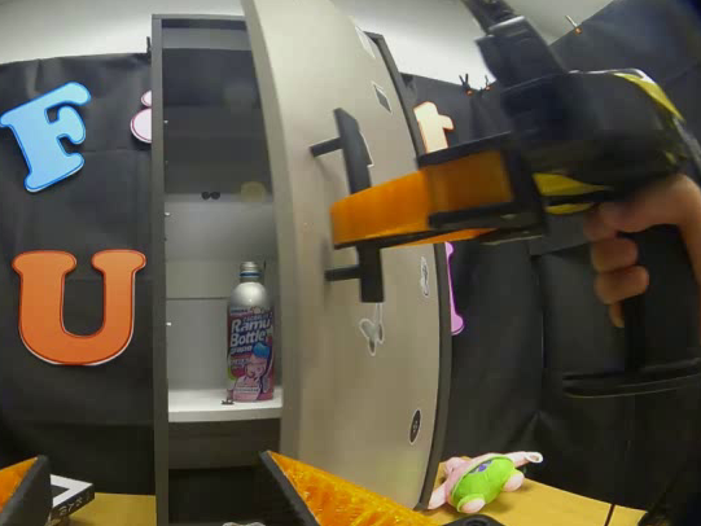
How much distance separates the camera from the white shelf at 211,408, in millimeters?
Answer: About 410mm
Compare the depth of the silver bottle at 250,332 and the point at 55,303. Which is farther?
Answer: The point at 55,303
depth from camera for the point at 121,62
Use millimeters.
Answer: About 1005mm
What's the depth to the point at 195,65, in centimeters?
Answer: About 57.3cm
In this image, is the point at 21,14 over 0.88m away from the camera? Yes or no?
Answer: Yes
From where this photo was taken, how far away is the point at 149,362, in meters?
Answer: About 0.738m
